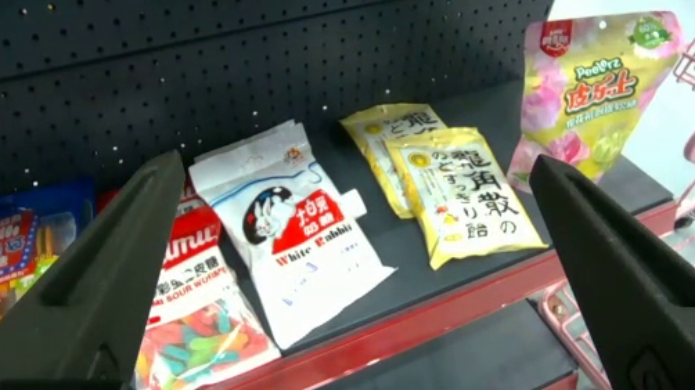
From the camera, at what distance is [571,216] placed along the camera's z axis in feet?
0.369

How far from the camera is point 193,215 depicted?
466 millimetres

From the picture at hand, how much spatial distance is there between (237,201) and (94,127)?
190mm

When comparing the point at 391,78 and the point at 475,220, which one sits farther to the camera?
the point at 391,78

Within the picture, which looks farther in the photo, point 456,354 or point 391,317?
point 456,354

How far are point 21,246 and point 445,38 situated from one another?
1.850 ft

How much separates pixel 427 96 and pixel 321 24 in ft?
0.695

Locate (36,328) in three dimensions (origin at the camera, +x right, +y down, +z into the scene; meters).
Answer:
(-0.050, 0.021, 0.070)

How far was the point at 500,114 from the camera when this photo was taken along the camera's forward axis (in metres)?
0.666

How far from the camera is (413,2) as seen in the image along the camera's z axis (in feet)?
1.853

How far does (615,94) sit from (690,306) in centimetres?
48.9

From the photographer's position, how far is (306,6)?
512 millimetres

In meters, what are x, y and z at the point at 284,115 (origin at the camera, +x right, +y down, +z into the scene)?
(-0.083, -0.104, 0.591)

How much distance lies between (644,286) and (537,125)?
1.484ft

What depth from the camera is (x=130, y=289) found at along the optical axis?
0.091m

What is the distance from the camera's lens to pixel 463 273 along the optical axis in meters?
0.483

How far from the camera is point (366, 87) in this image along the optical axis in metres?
0.619

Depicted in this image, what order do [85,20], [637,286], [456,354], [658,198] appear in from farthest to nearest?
1. [456,354]
2. [658,198]
3. [85,20]
4. [637,286]

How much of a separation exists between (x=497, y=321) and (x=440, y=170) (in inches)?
18.37

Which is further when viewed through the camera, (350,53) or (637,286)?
(350,53)

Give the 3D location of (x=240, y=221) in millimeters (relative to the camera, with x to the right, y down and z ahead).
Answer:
(-109, 28, 456)

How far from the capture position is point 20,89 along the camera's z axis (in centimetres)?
43.7

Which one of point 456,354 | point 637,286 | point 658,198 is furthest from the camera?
point 456,354
